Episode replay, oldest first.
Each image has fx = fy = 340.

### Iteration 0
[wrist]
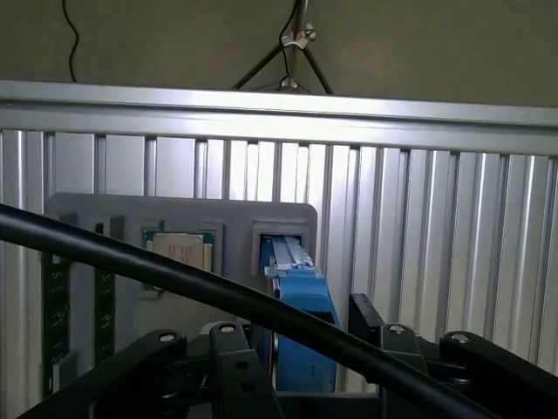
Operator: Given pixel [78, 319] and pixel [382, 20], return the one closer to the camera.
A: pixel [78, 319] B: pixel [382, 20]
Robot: A: pixel [78, 319]
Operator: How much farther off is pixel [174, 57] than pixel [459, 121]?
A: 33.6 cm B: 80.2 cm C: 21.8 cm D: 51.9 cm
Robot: B: 80.2 cm
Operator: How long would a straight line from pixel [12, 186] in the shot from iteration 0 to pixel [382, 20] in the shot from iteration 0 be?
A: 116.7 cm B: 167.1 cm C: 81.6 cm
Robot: A: 116.7 cm

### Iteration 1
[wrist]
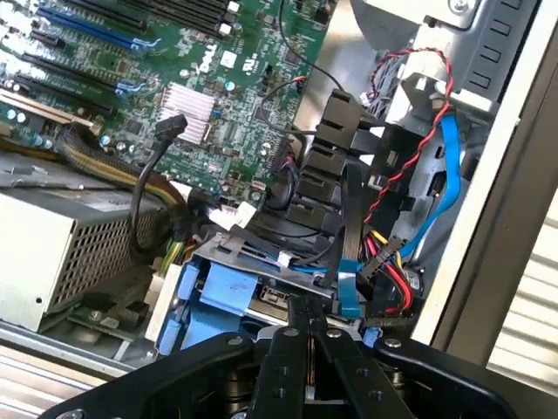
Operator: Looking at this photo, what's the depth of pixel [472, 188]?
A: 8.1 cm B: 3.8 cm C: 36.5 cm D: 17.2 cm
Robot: D: 17.2 cm
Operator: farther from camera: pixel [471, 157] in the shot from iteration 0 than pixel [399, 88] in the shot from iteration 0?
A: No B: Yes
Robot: A: No

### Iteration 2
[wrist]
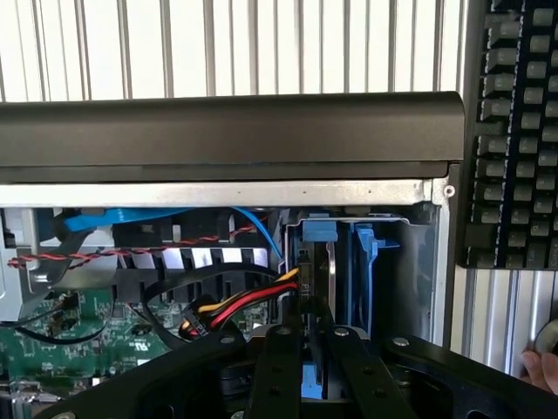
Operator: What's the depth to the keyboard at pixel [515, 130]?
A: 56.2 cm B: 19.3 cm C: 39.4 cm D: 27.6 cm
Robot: D: 27.6 cm
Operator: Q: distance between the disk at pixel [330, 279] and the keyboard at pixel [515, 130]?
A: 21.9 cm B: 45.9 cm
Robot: A: 21.9 cm
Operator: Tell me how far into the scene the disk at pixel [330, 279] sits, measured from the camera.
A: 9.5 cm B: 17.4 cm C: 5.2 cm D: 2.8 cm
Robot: B: 17.4 cm
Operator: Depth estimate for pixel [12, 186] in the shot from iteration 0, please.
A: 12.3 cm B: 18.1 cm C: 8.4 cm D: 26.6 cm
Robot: D: 26.6 cm

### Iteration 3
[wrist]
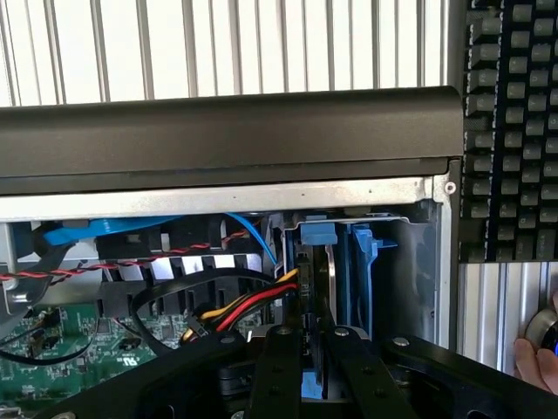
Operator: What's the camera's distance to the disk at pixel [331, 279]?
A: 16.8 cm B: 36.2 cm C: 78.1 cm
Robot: A: 16.8 cm
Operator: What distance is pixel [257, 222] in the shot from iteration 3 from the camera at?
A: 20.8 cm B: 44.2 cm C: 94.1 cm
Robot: A: 20.8 cm
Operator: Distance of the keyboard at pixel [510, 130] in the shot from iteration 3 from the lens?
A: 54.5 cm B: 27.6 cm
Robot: B: 27.6 cm
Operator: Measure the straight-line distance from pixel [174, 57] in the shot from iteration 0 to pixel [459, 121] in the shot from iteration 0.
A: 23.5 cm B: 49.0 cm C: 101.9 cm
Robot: C: 101.9 cm
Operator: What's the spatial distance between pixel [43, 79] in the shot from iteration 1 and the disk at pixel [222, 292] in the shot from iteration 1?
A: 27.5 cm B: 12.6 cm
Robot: A: 27.5 cm
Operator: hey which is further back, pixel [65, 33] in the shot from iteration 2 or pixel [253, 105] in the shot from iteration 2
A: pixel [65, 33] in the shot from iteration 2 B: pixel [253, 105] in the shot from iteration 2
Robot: A: pixel [65, 33] in the shot from iteration 2
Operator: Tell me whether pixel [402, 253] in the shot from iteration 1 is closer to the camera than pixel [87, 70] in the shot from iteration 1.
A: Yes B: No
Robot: A: Yes
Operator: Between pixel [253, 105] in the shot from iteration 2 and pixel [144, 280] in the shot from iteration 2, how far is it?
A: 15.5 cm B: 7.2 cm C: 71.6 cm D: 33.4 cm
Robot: A: 15.5 cm
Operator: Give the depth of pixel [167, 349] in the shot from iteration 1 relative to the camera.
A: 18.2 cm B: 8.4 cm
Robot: A: 18.2 cm
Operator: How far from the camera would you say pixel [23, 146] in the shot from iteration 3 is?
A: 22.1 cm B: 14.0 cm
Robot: B: 14.0 cm
